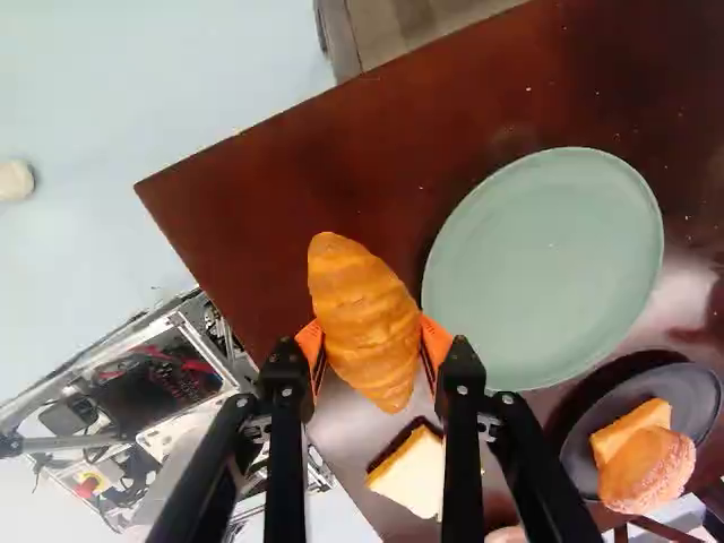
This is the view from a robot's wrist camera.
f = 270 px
width across the croissant at (x=365, y=310): 5.7 cm.
the croissant at (x=365, y=310) or the green plate nearer camera: The croissant.
